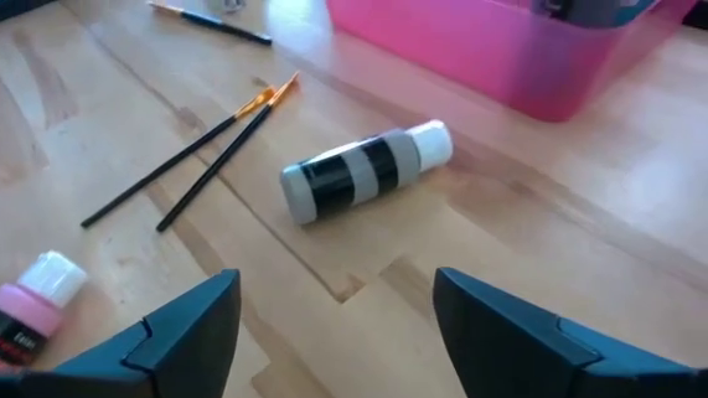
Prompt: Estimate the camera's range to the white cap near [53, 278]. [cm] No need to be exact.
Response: 21

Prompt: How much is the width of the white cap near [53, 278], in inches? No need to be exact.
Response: 1

